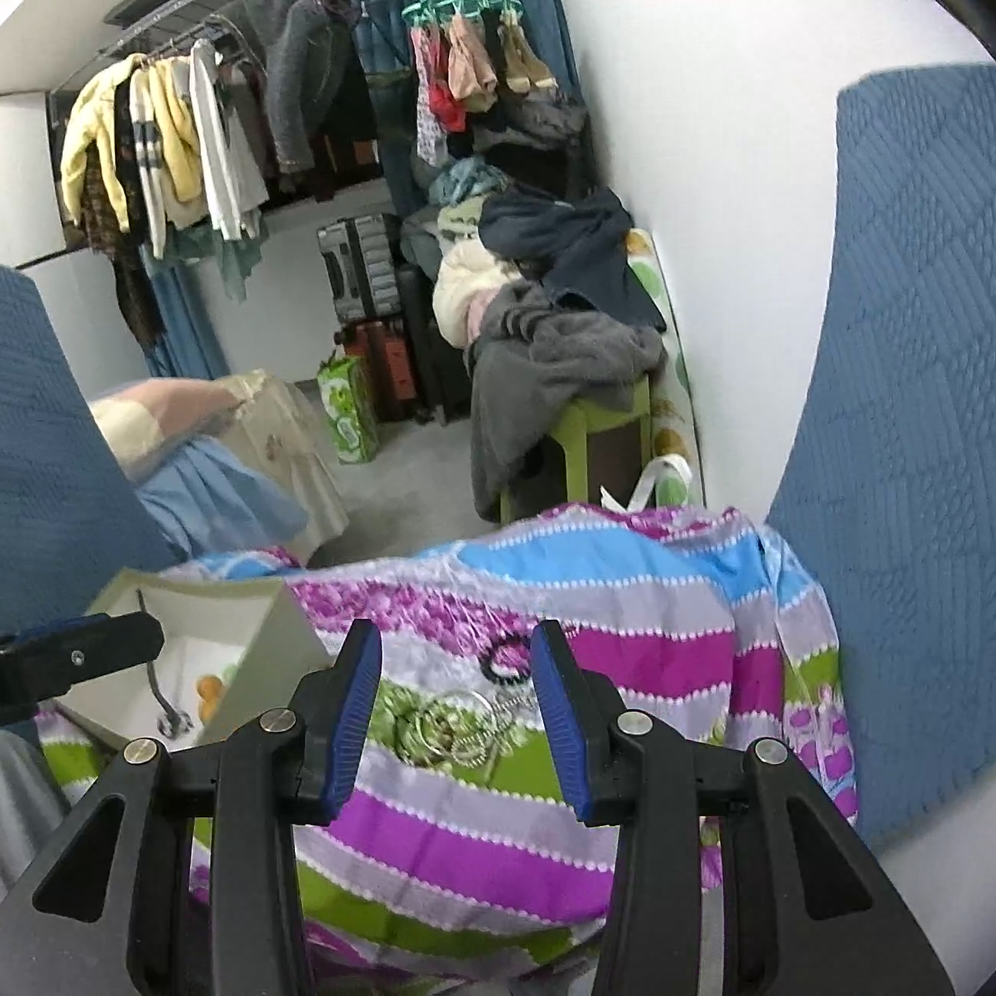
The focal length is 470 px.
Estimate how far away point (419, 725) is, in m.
0.358
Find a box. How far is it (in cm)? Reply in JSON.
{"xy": [251, 651], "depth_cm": 31.9}
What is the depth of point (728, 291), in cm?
57.5
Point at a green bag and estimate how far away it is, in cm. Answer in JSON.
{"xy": [340, 378], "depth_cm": 149.5}
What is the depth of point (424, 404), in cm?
184.8
